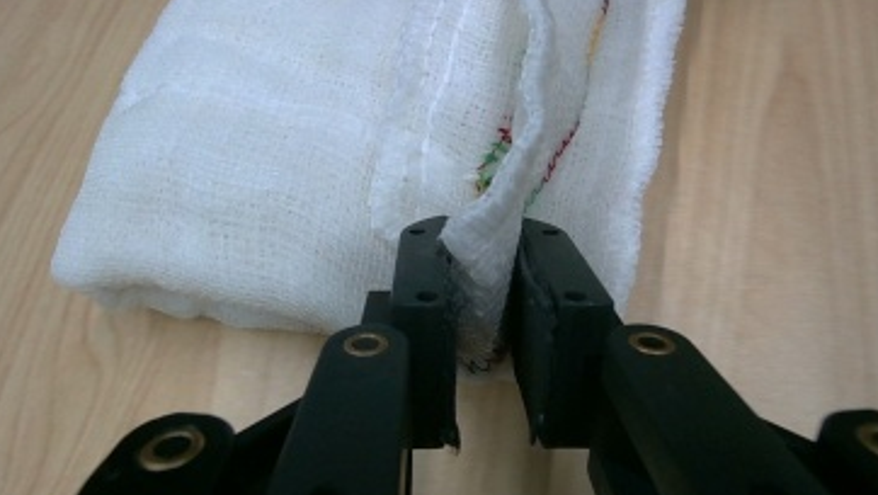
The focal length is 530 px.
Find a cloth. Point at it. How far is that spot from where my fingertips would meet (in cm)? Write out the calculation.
Where the fingertips would meet: at (490, 288), depth ≈ 11.2 cm
Cloth: at (335, 115), depth ≈ 12.7 cm
Ahead = object depth - fingertip depth = 12.7 - 11.2 = 1.5 cm
Right of the fingertips ≈ -3.6 cm
Down from the fingertips ≈ -4.2 cm
Total distance = sqrt(ahead^2 + right^2 + down^2) = sqrt(1.5^2 + (-3.6)^2 + (-4.2)^2) = 5.7 cm
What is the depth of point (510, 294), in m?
0.096
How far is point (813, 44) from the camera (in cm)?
12.6
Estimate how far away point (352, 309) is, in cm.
10.6
